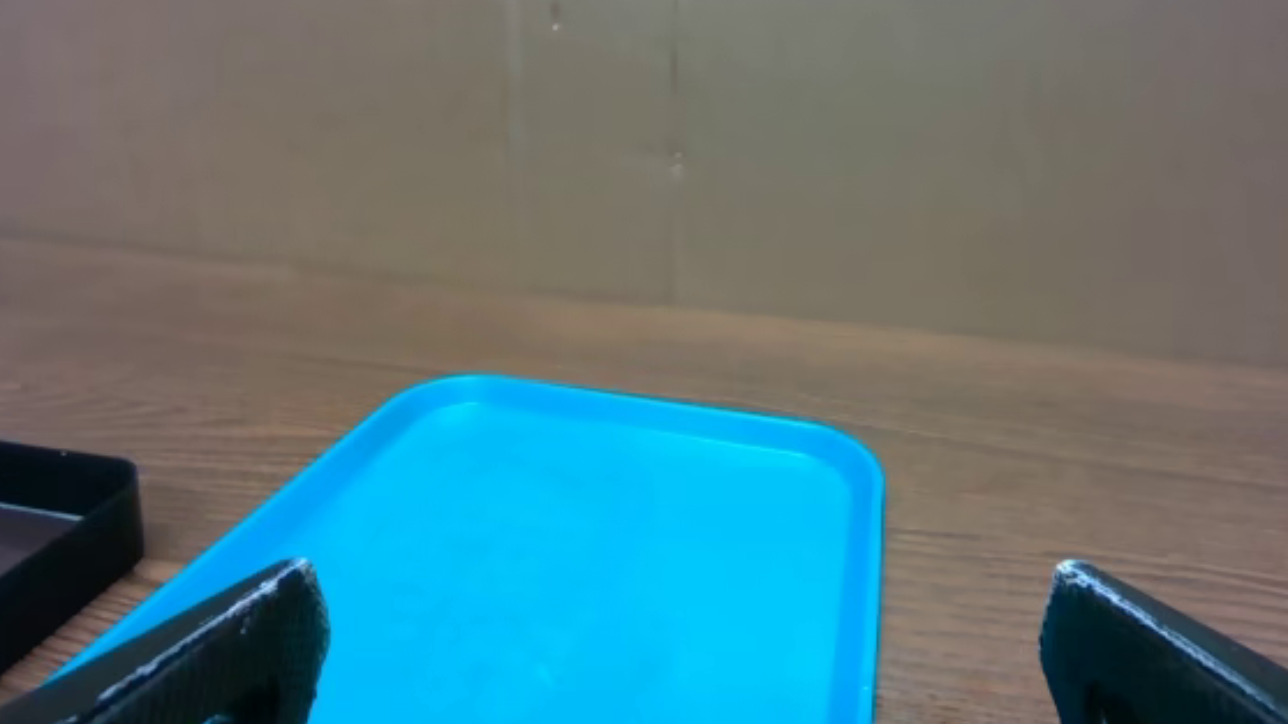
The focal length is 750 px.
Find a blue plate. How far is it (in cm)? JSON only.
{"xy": [597, 551], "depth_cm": 36.9}
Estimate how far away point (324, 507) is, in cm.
39.6
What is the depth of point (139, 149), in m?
0.734
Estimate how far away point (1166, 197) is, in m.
0.531
